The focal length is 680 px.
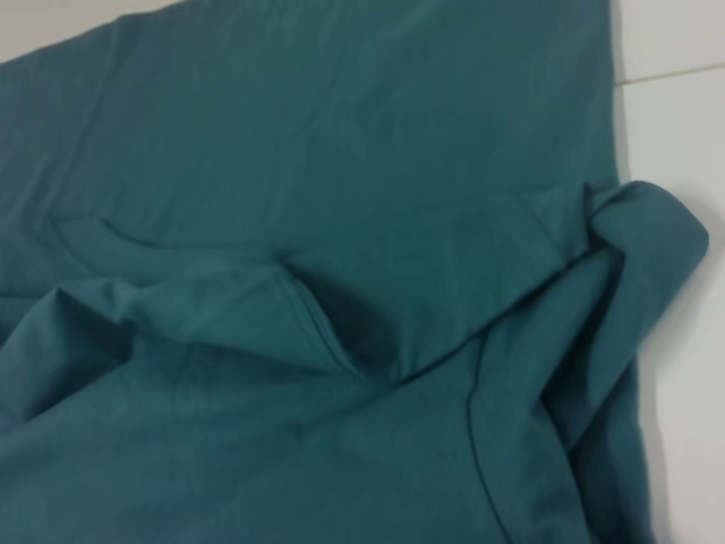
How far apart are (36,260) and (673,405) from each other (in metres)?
0.357

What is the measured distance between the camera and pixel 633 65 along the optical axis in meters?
0.310

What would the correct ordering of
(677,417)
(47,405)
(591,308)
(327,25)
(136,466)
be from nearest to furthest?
(677,417) → (591,308) → (136,466) → (47,405) → (327,25)

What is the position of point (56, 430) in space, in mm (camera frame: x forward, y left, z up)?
(334, 151, -75)

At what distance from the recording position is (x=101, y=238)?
40.2 cm

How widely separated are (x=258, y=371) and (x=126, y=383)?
74 mm

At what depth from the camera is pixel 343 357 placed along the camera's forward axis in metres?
0.285

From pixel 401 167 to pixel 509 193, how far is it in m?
0.060

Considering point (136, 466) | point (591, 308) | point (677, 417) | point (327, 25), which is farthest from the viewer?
point (327, 25)

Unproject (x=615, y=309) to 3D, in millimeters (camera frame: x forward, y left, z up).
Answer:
(249, -89, -12)

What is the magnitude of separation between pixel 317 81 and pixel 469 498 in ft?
0.853

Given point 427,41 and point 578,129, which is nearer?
point 578,129

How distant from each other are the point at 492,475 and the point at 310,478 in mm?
71

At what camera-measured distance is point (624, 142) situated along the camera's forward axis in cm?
29.0

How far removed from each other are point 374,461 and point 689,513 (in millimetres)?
105

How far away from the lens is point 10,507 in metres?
0.318

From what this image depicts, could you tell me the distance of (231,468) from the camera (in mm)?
281

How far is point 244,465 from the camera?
0.279 metres

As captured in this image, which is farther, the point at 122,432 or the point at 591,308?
the point at 122,432

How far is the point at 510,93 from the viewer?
0.331 meters

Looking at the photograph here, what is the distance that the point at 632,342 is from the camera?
0.241 m

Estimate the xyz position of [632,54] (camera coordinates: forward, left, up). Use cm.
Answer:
(31.4, -11.9, 10.0)

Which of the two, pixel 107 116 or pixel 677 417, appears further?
pixel 107 116
